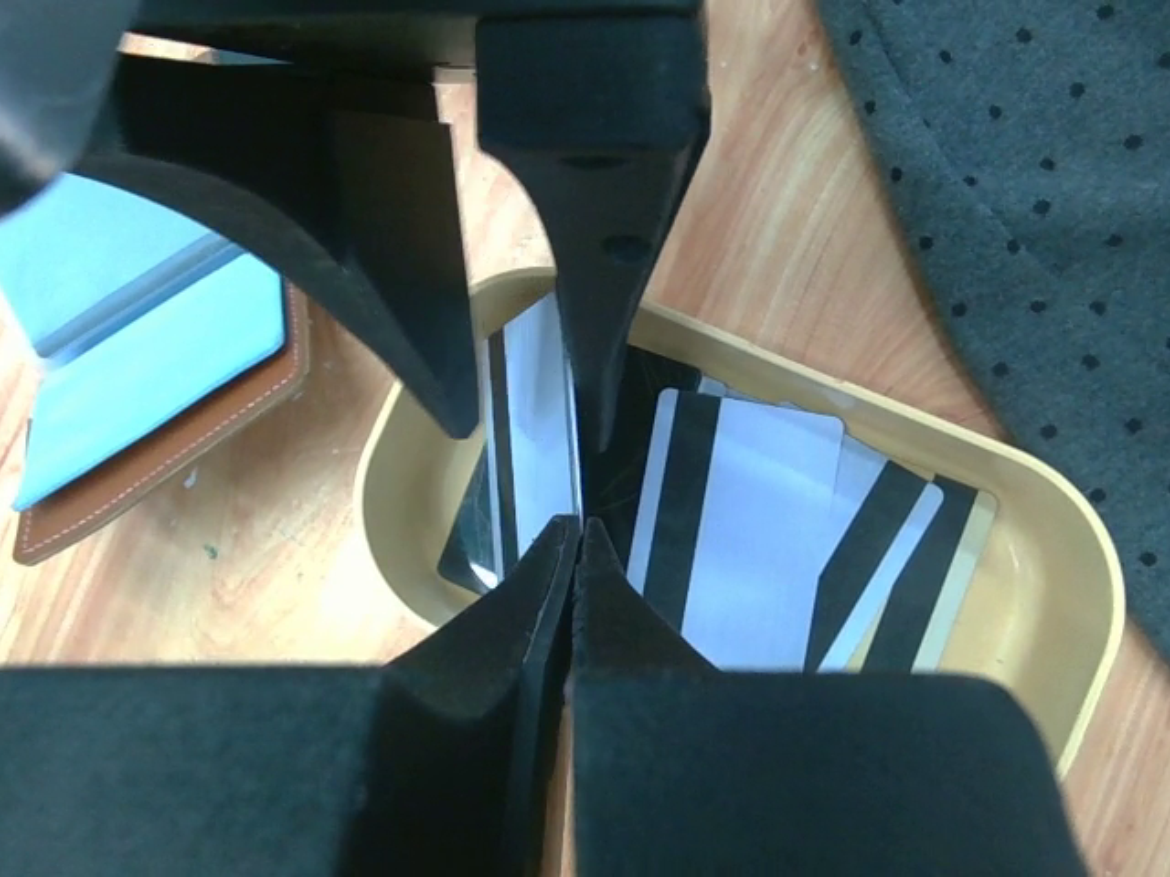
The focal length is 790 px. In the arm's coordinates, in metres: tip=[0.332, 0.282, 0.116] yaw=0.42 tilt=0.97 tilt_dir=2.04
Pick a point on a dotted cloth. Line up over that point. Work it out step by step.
Dotted cloth: pixel (1134, 150)
Where the gripper would land: (611, 529)
Offset right in the picture ≈ 0.148 m
Offset up in the picture ≈ 0.106 m
Picture right, in the arm's axes = (cos(yaw), sin(yaw)) = (cos(0.42), sin(0.42)) = (0.913, 0.408)
Picture up, in the arm's axes = (-sin(yaw), cos(yaw)) = (-0.408, 0.913)
Move = offset right · picture right + offset up · picture up = 0.148 · (0.913, 0.408) + 0.106 · (-0.408, 0.913) = (0.092, 0.157) m
Goal = tip + move = (0.332, 0.282) + (0.092, 0.157) = (0.424, 0.439) m
Distance to move = √(0.092² + 0.157²) = 0.182 m
Lined up to begin with (within 0.02 m)? 0.182 ≥ 0.02, so no
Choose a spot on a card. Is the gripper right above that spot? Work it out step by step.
Card: pixel (730, 547)
Where the gripper would land: (611, 529)
Offset right in the picture ≈ 0.035 m
Offset up in the picture ≈ -0.006 m
Picture right, in the arm's axes = (cos(yaw), sin(yaw)) = (cos(0.42), sin(0.42)) = (0.913, 0.408)
Picture up, in the arm's axes = (-sin(yaw), cos(yaw)) = (-0.408, 0.913)
Move = offset right · picture right + offset up · picture up = 0.035 · (0.913, 0.408) + (-0.006) · (-0.408, 0.913) = (0.034, 0.009) m
Goal = tip + move = (0.332, 0.282) + (0.034, 0.009) = (0.366, 0.291) m
Distance to move = √(0.034² + 0.009²) = 0.035 m
Lined up (within 0.02 m)? 0.035 ≥ 0.02, so no
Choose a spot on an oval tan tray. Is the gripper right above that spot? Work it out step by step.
Oval tan tray: pixel (1042, 616)
Where the gripper would land: (611, 529)
Offset right in the picture ≈ 0.120 m
Offset up in the picture ≈ -0.024 m
Picture right, in the arm's axes = (cos(yaw), sin(yaw)) = (cos(0.42), sin(0.42)) = (0.913, 0.408)
Picture up, in the arm's axes = (-sin(yaw), cos(yaw)) = (-0.408, 0.913)
Move = offset right · picture right + offset up · picture up = 0.120 · (0.913, 0.408) + (-0.024) · (-0.408, 0.913) = (0.119, 0.027) m
Goal = tip + move = (0.332, 0.282) + (0.119, 0.027) = (0.451, 0.309) m
Distance to move = √(0.119² + 0.027²) = 0.122 m
Lined up (within 0.02 m)? 0.122 ≥ 0.02, so no
